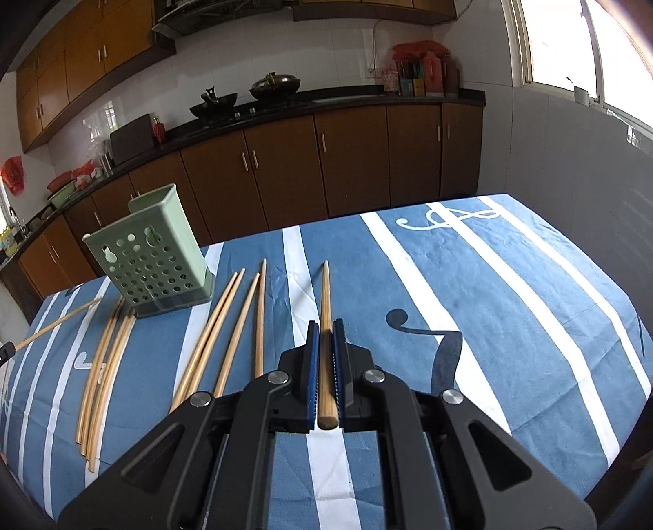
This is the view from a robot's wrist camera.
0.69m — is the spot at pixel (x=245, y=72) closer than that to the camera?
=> no
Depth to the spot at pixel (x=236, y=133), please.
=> 1157mm
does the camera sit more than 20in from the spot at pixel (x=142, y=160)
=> yes
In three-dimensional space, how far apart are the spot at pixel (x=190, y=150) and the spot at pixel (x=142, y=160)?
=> 331mm
